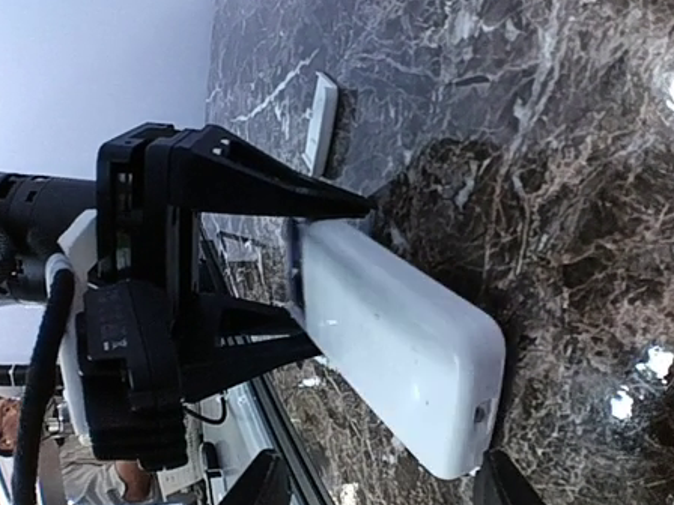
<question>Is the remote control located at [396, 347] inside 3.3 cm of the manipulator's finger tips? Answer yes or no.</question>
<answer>no</answer>
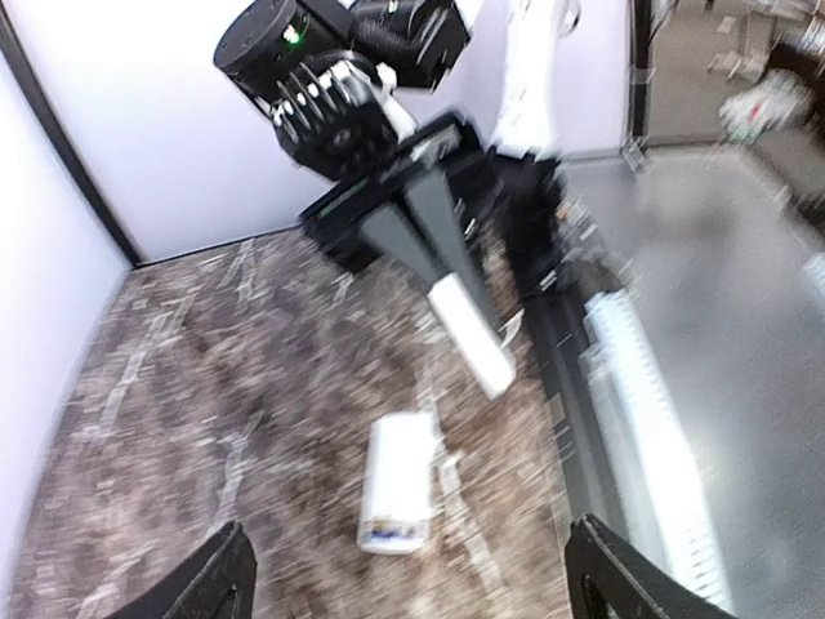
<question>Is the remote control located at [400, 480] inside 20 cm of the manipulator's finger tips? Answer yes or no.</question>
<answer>no</answer>
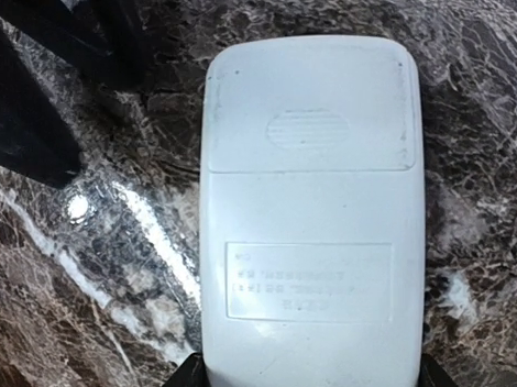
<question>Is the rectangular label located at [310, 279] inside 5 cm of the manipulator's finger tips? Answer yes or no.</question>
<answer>yes</answer>
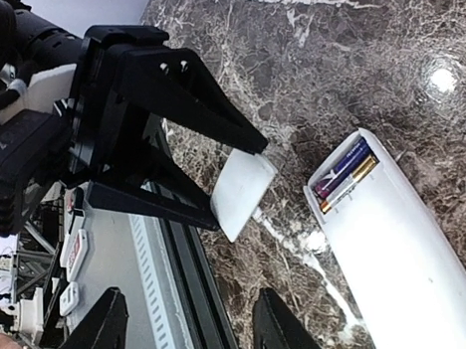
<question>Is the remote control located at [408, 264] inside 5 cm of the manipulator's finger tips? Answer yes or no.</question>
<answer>no</answer>
